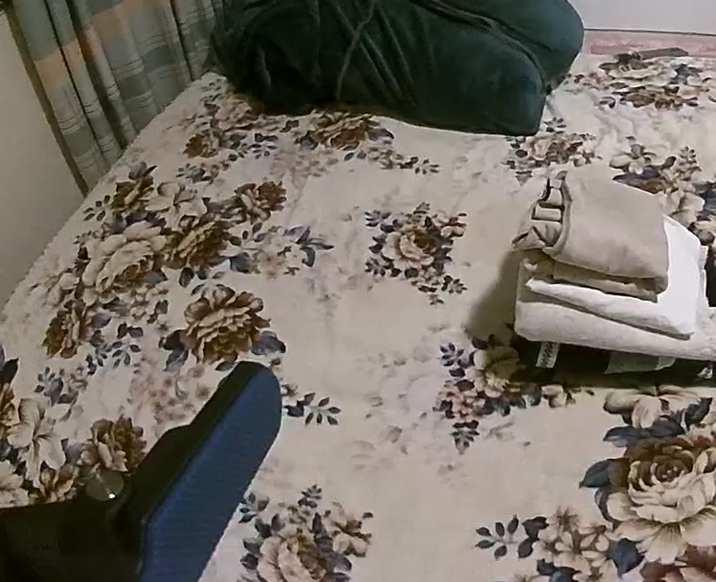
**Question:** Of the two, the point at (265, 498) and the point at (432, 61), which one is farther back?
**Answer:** the point at (432, 61)

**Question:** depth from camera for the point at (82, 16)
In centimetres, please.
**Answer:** 131.7 centimeters

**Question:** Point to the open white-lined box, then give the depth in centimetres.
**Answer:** This photo doesn't show any open white-lined box.

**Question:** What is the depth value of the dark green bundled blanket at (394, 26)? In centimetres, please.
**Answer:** 121.8 centimeters

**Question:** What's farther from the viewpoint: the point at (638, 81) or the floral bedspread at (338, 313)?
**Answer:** the point at (638, 81)

